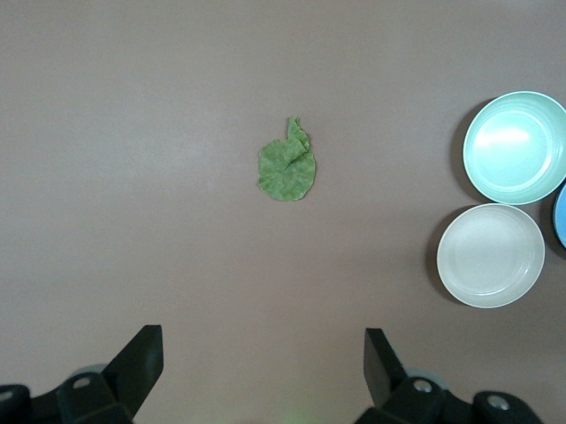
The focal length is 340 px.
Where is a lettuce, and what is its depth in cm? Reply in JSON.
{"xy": [286, 168], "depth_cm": 62.7}
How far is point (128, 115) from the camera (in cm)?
62.2
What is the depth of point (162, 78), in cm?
61.3
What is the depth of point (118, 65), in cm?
61.0
